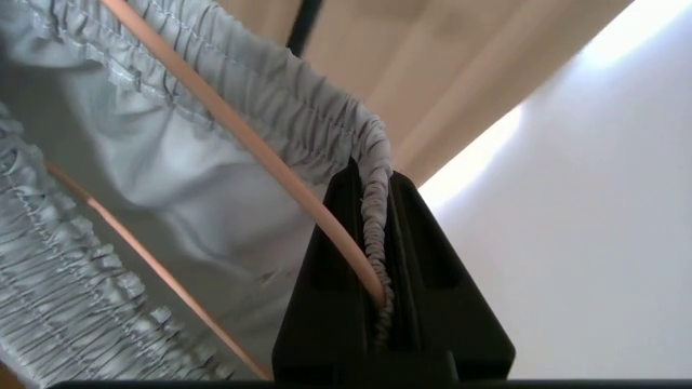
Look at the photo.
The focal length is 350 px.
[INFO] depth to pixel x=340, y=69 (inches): 31.1
